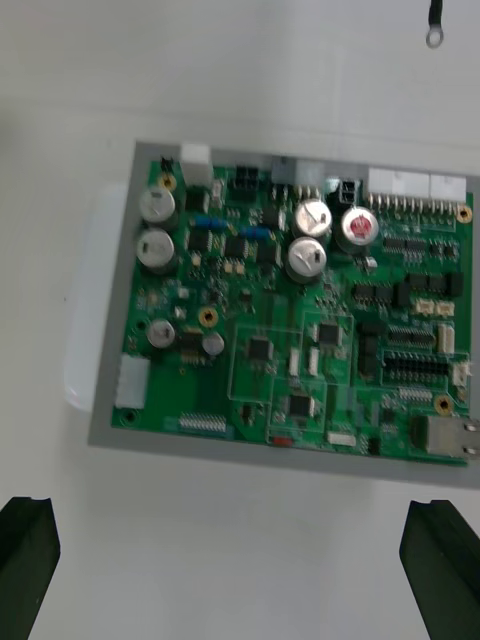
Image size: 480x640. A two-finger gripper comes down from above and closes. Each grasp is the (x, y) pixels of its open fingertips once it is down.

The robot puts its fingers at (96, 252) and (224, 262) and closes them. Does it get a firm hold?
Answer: Yes

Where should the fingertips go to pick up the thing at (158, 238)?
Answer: [[97, 264], [222, 246]]

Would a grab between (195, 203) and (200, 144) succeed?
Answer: Yes

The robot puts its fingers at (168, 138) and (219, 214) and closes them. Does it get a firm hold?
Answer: Yes

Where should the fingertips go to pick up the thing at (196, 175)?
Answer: [[172, 167], [224, 175]]

